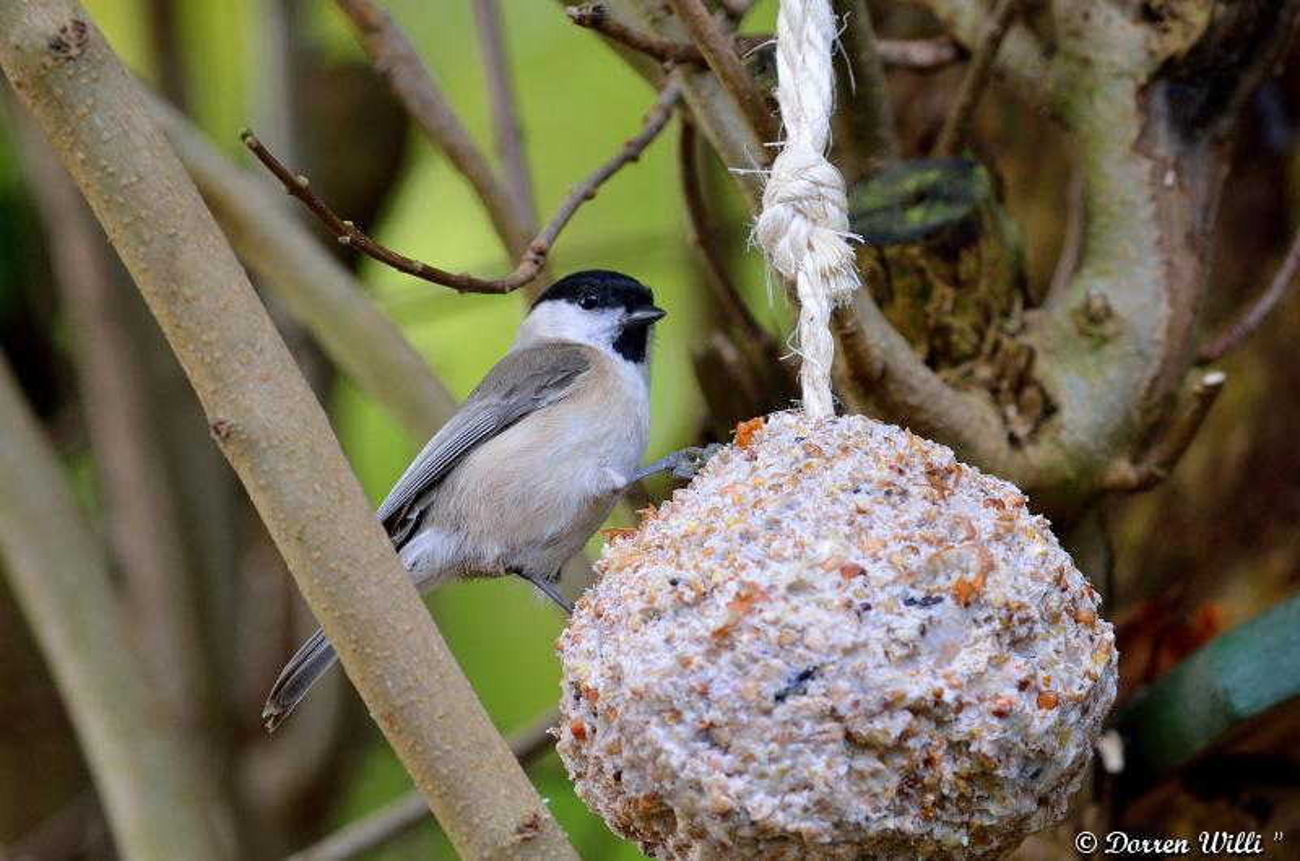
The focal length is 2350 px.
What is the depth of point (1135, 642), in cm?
50.0
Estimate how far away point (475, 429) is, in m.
0.48
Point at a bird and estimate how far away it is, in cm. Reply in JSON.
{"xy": [525, 455], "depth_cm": 47.0}
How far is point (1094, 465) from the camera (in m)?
0.44
